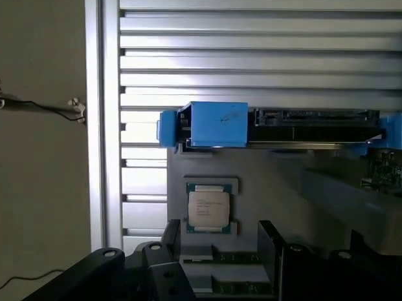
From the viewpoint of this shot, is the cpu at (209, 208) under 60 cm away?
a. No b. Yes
b
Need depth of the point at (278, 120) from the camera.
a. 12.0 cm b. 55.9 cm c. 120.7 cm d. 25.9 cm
a
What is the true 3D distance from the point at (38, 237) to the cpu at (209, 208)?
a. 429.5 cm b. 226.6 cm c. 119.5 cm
c
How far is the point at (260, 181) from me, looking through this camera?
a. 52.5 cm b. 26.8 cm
b
